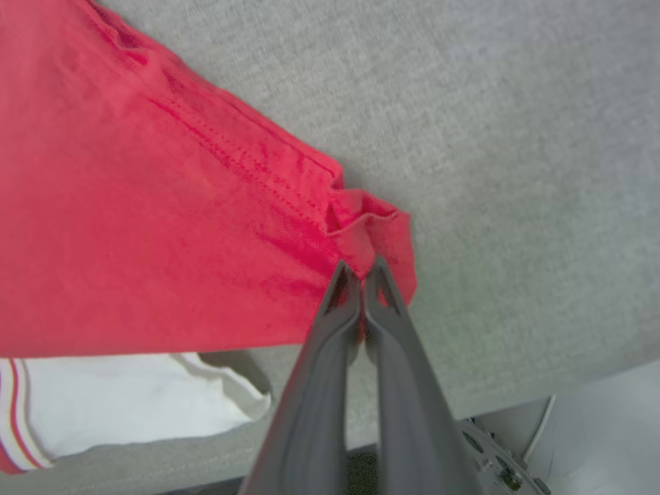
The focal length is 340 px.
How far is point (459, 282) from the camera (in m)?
0.127
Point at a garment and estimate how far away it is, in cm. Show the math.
Location: (141, 225)
Opposite edges: (167, 50), (167, 351)
Apparent size = 351 - 50 = 301 px
True size ~ 12.6 cm
Depth = focal length * true size / apparent size = 340 * 12.6 / 301 = 14.2 cm
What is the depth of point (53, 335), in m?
0.146
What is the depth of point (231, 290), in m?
0.134
